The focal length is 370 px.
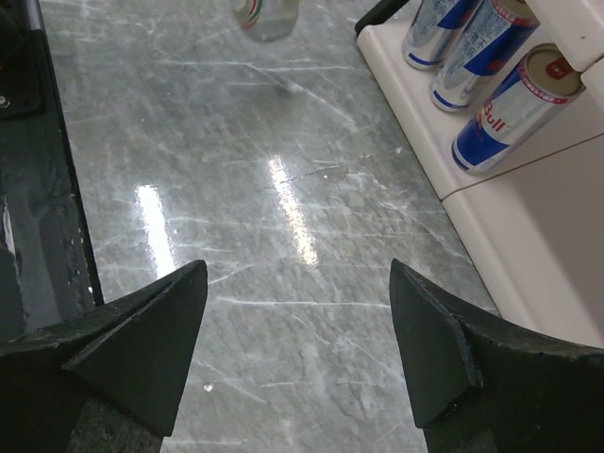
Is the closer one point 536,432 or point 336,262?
point 536,432

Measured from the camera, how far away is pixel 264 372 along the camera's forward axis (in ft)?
1.16

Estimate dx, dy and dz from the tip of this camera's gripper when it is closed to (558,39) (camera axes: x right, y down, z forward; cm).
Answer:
(15.6, -13.1, 7.3)

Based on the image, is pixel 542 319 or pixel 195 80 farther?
pixel 195 80

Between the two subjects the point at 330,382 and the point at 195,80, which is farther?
the point at 195,80

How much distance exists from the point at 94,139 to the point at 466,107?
0.42 metres

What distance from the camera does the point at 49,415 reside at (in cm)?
6.3

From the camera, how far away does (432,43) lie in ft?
1.32

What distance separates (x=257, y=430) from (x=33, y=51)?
48.8 centimetres

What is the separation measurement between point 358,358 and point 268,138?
0.841ft

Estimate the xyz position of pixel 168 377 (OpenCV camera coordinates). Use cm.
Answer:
(-4.2, 4.5, 11.0)

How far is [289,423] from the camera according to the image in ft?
1.12

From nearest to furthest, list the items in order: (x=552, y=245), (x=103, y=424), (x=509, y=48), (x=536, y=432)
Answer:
(x=536, y=432) < (x=103, y=424) < (x=509, y=48) < (x=552, y=245)

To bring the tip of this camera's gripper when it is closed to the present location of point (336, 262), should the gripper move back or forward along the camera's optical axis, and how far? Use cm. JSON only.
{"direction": "forward", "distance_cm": 24.0}

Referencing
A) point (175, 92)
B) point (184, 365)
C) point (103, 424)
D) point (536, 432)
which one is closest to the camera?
point (536, 432)

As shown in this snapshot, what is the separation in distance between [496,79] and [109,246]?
461 millimetres

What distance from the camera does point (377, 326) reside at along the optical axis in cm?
37.3

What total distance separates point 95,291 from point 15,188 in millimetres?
142

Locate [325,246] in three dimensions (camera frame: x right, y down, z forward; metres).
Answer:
(0.017, 0.023, 0.393)

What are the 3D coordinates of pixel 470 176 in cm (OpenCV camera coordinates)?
(17.6, -5.2, 40.3)

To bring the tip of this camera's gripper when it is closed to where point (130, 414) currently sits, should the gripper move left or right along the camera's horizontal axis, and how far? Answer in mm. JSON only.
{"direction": "left", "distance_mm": 37}

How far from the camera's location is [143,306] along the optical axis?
0.10 metres

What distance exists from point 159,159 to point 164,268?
4.81 inches

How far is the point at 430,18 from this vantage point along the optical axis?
1.243 feet

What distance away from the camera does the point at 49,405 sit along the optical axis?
62mm

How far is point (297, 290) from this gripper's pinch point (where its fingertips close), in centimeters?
23.4

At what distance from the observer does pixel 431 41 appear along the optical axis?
40.0cm
